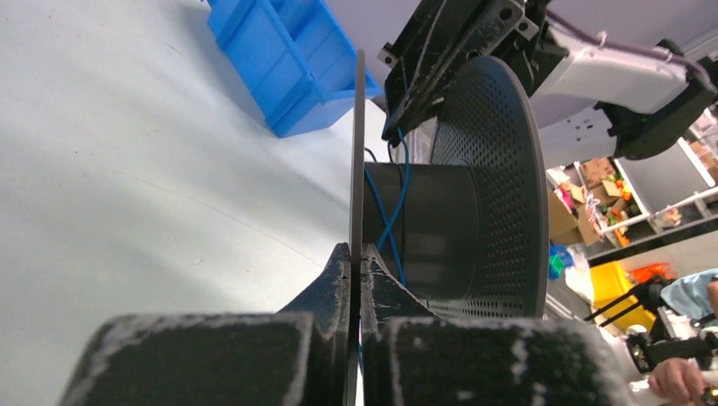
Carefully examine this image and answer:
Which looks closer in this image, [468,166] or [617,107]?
[468,166]

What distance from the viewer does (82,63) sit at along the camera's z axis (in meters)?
0.377

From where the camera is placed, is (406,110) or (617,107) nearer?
(406,110)

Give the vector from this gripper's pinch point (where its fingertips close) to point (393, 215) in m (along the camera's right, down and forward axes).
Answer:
(0.017, -0.013, 0.035)

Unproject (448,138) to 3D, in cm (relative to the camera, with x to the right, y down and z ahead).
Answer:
(5.2, -3.9, 22.0)

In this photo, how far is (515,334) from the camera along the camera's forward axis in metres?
0.033

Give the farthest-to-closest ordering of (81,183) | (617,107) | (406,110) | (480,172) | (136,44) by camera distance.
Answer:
(617,107) > (136,44) > (81,183) > (406,110) > (480,172)

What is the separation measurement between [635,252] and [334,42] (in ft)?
14.146

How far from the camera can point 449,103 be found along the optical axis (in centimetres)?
21.9

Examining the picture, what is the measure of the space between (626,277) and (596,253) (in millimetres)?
359

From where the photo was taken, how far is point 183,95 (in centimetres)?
44.6

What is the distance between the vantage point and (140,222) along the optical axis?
34.6 cm

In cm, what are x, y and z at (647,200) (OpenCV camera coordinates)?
(79.5, -0.7, 100.3)

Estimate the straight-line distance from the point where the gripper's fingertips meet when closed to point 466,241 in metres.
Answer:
0.060

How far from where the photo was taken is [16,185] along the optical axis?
0.961 feet

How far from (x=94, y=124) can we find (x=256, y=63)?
0.724ft

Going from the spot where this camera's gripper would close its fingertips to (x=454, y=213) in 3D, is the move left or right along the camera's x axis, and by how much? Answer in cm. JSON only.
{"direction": "right", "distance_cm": 4.7}

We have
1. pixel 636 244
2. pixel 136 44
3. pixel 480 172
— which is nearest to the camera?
pixel 480 172

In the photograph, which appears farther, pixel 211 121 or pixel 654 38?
pixel 654 38

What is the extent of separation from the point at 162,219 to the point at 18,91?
16.4 centimetres

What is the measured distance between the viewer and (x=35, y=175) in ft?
0.999

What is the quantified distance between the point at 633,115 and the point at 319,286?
0.522 metres

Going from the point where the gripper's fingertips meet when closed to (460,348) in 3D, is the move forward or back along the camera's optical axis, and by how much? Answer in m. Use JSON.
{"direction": "back", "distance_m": 0.117}

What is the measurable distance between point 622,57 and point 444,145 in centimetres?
30.9

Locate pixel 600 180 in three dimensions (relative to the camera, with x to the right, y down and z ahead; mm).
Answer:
(2516, -241, 3805)

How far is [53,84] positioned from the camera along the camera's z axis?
347 millimetres

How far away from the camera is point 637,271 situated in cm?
367.3
